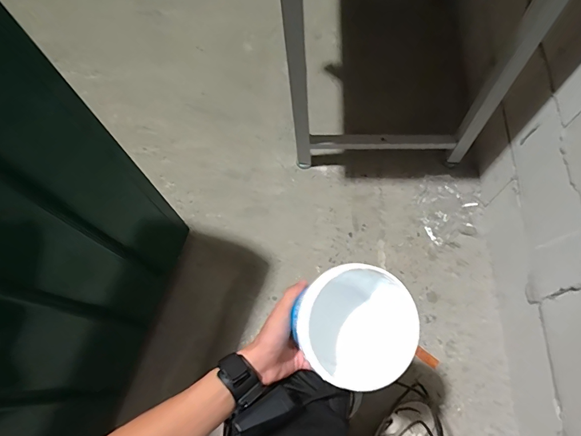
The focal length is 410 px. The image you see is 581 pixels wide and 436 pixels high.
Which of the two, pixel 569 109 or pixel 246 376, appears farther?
pixel 569 109

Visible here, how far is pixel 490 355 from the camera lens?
990 mm

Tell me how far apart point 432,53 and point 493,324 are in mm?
752

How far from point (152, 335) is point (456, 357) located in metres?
0.73

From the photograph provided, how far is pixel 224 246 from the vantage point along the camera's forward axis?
3.562 feet

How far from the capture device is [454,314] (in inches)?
40.83

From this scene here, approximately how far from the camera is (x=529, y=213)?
2.917ft

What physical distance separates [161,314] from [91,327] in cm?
13.7

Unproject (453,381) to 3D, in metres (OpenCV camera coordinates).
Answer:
(0.396, 0.397, 0.973)

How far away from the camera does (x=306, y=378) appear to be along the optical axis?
52.3 centimetres

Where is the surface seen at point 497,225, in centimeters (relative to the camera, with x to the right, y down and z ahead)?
(53.7, 2.0, 103.7)

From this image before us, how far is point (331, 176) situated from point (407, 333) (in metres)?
0.75

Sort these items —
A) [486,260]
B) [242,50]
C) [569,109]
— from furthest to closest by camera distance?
[242,50] → [486,260] → [569,109]

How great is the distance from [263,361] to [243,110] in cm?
85.6

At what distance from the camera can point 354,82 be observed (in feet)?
3.99

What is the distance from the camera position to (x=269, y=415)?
0.45 metres

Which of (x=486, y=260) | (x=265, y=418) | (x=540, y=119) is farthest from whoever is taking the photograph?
(x=486, y=260)

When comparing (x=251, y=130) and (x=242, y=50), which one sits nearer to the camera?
(x=251, y=130)

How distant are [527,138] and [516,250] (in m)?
0.27

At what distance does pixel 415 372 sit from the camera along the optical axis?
39.00 inches

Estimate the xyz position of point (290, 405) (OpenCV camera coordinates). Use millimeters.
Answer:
(0, 212, 461)

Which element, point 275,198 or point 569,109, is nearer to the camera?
point 569,109

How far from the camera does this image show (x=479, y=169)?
1136 mm
